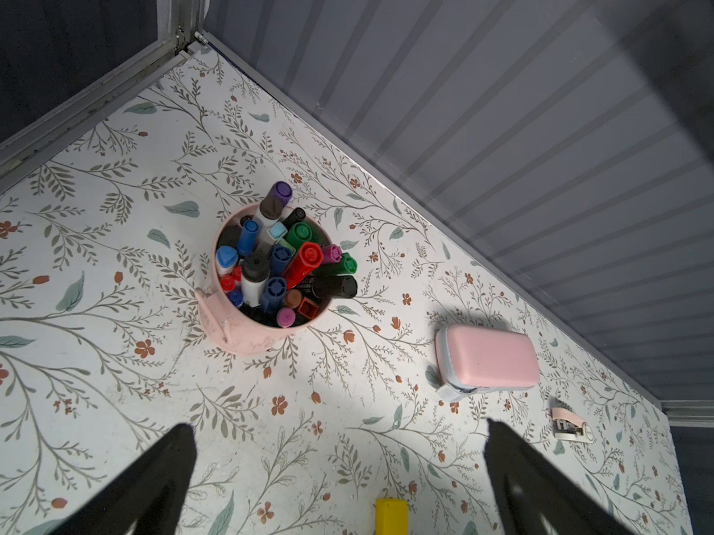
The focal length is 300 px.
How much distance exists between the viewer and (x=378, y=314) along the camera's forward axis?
378 millimetres

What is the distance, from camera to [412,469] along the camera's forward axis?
331mm

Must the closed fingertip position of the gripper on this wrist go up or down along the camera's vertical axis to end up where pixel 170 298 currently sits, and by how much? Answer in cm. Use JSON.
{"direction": "up", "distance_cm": 2.4}

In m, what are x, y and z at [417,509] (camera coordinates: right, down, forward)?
(0.063, 0.239, 0.318)

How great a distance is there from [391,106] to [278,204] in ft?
1.008

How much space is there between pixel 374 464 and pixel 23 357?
30.8 cm

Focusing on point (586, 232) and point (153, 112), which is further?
point (586, 232)

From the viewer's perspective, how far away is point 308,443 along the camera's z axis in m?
0.283

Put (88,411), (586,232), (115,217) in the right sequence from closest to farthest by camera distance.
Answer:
(88,411), (115,217), (586,232)

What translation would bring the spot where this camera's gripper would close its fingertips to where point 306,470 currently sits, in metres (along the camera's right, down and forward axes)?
(-0.041, 0.126, 0.179)

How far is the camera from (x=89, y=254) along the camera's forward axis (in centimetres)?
24.0

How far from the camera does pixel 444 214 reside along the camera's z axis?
1.751 ft

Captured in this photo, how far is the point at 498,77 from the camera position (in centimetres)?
36.1

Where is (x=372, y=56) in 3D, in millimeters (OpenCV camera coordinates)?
(19, -250, 381)

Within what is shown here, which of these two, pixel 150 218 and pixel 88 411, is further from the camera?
pixel 150 218

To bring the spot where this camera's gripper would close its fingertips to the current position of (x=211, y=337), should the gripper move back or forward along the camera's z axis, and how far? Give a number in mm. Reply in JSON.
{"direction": "forward", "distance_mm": 165}

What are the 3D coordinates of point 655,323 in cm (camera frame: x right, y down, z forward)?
(52.8, 9.4, 56.7)

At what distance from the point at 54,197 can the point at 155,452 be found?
28.4 centimetres

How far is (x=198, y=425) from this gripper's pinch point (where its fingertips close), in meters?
0.207

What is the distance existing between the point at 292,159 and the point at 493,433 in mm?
369

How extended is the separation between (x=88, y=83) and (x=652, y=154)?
660mm

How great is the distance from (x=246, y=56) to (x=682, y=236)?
2.137ft

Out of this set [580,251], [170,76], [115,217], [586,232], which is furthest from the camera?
[580,251]

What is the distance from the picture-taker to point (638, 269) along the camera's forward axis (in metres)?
0.495

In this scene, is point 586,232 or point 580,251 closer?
point 586,232

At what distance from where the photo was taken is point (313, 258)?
7.17 inches

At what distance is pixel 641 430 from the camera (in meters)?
0.613
